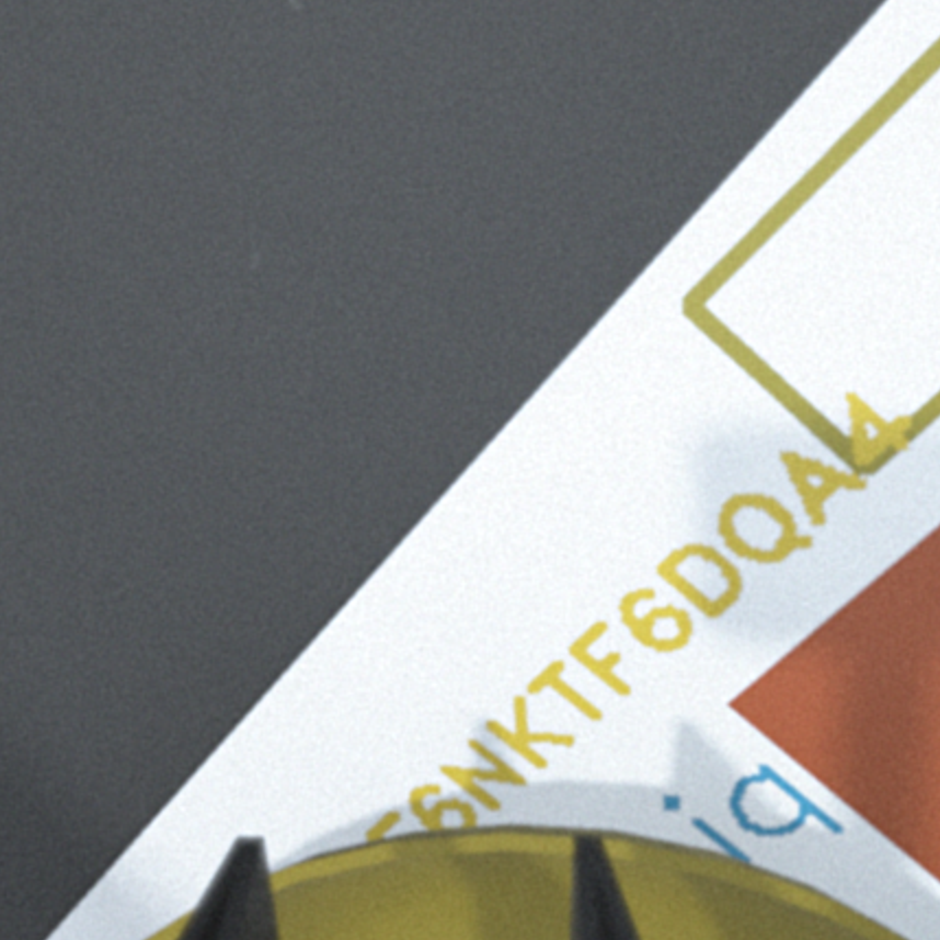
<question>How far are the fingers' ends from pixel (290, 292)? Tell me briefly.</question>
<answer>Estimated at 4 inches.</answer>
